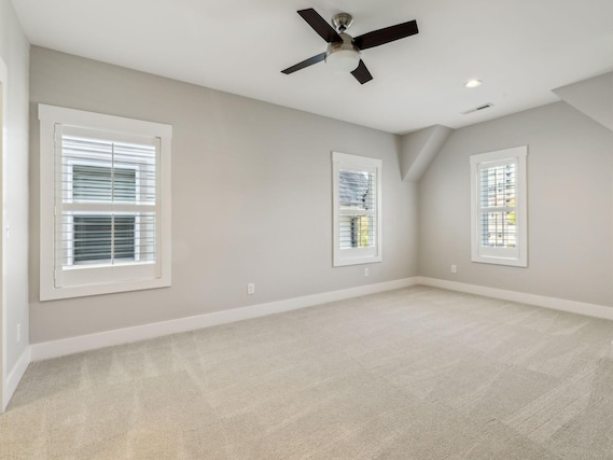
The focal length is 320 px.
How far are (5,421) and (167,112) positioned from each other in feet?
9.17

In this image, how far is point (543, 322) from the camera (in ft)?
12.0

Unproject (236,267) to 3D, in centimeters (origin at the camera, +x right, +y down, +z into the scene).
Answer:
(-83, 45, 378)

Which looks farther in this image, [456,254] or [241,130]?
[456,254]

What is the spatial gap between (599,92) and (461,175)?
2000mm

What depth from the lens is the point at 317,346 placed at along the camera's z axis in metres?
3.03

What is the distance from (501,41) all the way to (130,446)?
391 cm

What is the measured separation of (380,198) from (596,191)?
271 centimetres

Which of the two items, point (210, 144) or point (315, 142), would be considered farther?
point (315, 142)

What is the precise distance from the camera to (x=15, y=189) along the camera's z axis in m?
2.29

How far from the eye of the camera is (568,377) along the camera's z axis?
2391mm

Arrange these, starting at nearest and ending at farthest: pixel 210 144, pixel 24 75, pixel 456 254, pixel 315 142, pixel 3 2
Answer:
pixel 3 2 < pixel 24 75 < pixel 210 144 < pixel 315 142 < pixel 456 254

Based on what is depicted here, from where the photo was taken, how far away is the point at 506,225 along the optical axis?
472cm

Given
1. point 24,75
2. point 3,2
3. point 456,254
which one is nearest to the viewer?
point 3,2

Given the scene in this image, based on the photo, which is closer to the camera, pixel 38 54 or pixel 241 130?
pixel 38 54

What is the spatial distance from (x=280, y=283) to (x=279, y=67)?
2.53 meters

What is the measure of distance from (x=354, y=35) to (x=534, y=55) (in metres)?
1.74

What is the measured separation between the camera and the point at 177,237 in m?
3.37

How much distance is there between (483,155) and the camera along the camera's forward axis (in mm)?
4899

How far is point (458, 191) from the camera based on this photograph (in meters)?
5.27

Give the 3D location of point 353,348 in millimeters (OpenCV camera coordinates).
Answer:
(443, 1107, 2973)

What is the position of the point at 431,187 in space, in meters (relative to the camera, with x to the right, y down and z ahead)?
(2.24, -0.75, 5.70)

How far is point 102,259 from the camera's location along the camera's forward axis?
304 cm
